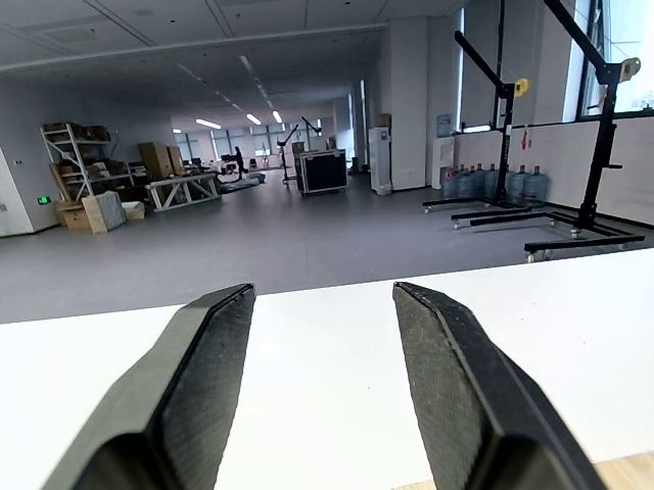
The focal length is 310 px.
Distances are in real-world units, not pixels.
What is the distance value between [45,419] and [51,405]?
0.020 metres

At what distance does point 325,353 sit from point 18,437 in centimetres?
29.2

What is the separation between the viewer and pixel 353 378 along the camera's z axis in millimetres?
309

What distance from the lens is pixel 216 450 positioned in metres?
0.071

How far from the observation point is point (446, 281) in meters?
0.488

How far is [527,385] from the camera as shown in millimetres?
58

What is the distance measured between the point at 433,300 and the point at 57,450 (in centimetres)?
34.4

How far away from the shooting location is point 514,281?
18.40 inches

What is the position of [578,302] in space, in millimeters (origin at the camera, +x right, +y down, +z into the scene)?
(324, 45, 399)

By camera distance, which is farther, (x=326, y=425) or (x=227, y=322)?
(x=326, y=425)

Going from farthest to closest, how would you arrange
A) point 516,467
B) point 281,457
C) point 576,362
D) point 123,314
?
point 123,314 → point 576,362 → point 281,457 → point 516,467

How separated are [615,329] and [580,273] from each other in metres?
0.159

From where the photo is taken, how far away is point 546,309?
0.391 m

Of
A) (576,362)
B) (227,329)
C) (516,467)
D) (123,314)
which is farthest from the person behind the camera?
(123,314)

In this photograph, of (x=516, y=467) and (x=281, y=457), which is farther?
(x=281, y=457)

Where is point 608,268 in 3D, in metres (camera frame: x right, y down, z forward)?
(0.431, 0.002, 0.474)

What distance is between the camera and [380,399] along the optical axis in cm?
28.2

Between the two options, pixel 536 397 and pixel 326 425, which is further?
pixel 326 425

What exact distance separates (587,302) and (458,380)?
0.453 meters

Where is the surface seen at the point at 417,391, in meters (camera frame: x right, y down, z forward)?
(0.024, 0.033, 0.083)

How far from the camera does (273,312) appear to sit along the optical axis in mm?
445

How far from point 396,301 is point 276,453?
203 millimetres

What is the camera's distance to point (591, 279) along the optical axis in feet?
1.482
